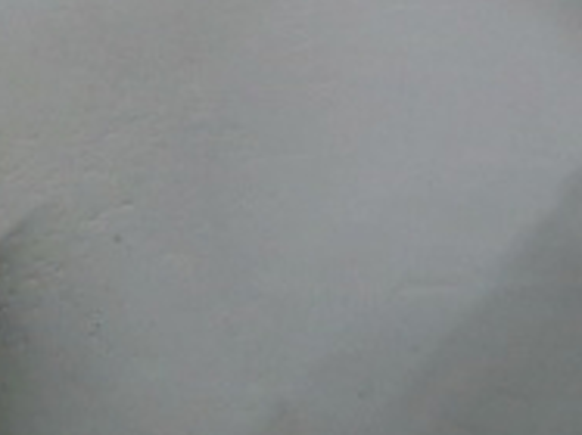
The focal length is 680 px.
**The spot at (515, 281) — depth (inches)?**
3.9 inches.

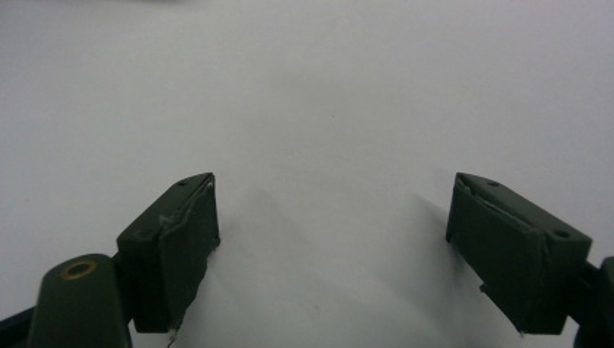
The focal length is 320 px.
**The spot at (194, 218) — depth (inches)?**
2.9 inches.

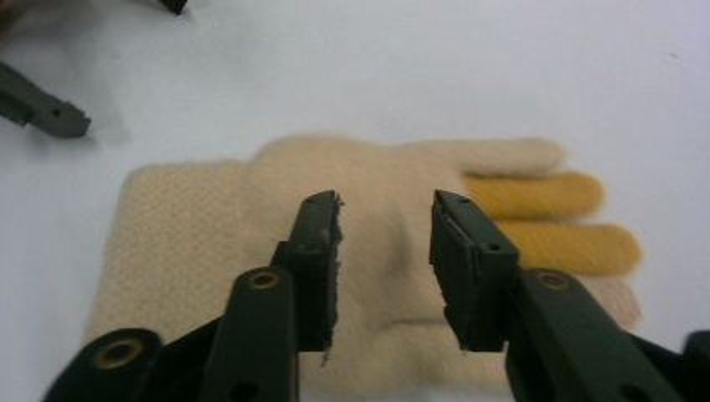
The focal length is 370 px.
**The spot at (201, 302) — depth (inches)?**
5.0 inches.

